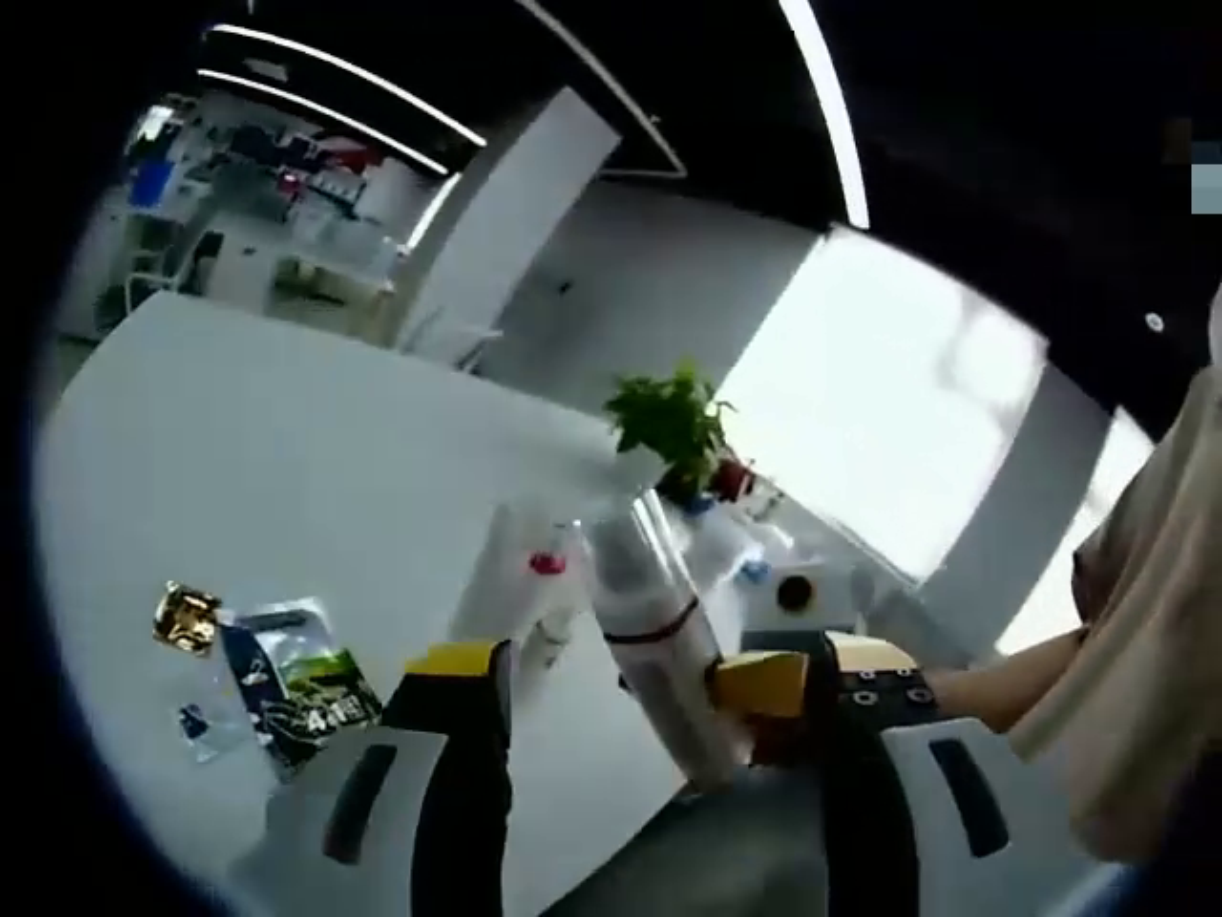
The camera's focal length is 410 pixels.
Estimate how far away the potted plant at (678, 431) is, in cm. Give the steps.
Real size ≈ 37.1 cm
Edge pixels: (624, 377), (716, 469)
Size in the image = sqrt((716 - 624)^2 + (469 - 377)^2) = 130 px
Depth = focal length * real size / size in the image = 410 * 37.1 / 130 = 117.0 cm
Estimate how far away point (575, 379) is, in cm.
304.6
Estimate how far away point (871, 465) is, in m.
2.138
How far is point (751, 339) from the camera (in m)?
2.547
